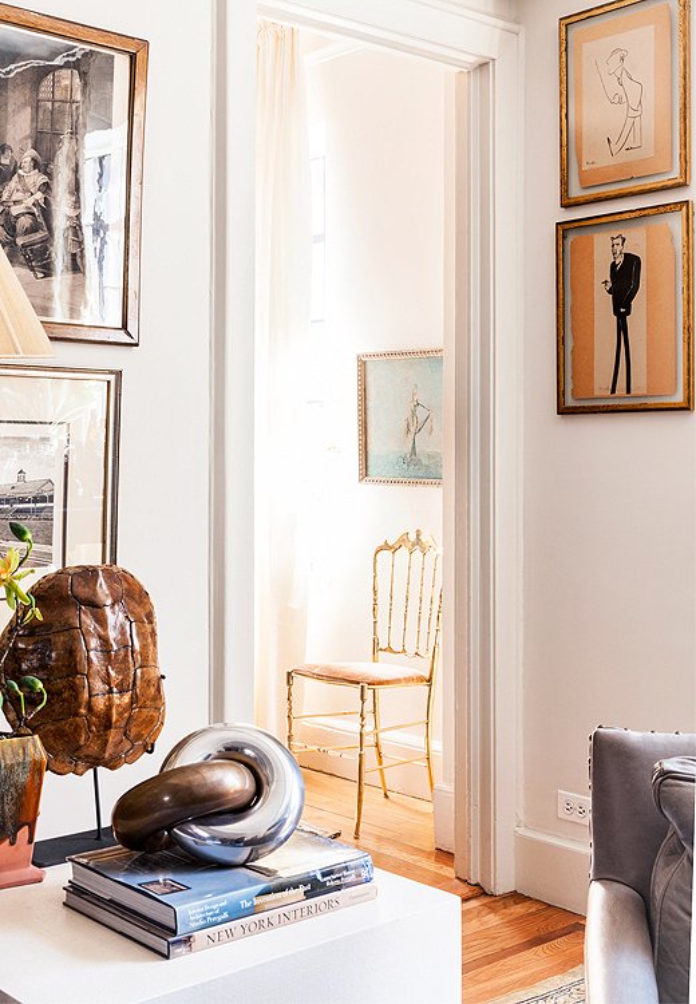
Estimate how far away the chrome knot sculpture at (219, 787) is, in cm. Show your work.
Edges: (115, 804), (304, 804)
Actual size ≈ 22.5 cm
Size in pixels = 304 − 115 = 189 px
Focal length ≈ 1190 px
Distance = focal length × actual size ÷ size in pixels = 1190 × 22.5 ÷ 189 = 141.7 cm
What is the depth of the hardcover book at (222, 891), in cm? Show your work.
Edges: (80, 890), (371, 861)
Actual size ≈ 34.3 cm
Size in pixels = √((371 − 80)² + (890 − 861)²) = 292 px
Distance = focal length × actual size ÷ size in pixels = 1190 × 34.3 ÷ 292 = 139.8 cm
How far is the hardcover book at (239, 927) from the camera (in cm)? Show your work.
Edges: (63, 896), (375, 898)
Actual size ≈ 35.8 cm
Size in pixels = √((375 − 63)² + (898 − 896)²) = 312 px
Distance = focal length × actual size ÷ size in pixels = 1190 × 35.8 ÷ 312 = 136.5 cm
